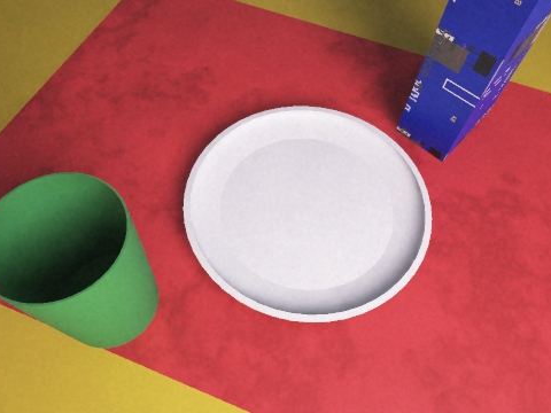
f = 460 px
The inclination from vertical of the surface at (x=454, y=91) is 0°.
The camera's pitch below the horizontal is 60°.
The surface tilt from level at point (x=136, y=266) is 88°.
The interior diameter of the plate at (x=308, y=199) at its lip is 0.16 m.
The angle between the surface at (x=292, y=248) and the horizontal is 0°.
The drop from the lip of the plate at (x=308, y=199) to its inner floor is 0.01 m.
